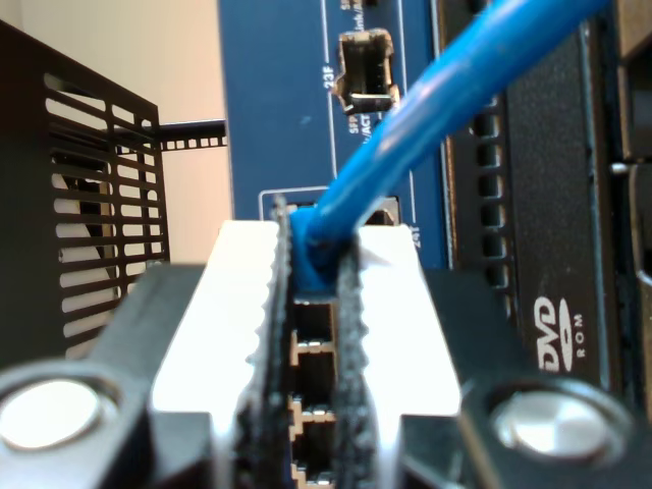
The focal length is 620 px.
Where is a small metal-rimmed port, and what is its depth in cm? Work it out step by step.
Location: (367, 69)
Endpoints: (358, 31), (368, 113)
Apparent size = sqrt((368 - 358)**2 + (113 - 31)**2) = 83 px
Actual size ~ 1.7 cm
Depth = focal length * actual size / apparent size = 620 * 1.7 / 83 = 12.7 cm
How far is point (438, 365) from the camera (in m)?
0.07
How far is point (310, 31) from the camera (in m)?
0.13
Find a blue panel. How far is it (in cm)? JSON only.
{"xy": [275, 103], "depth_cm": 13.4}
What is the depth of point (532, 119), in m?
0.12
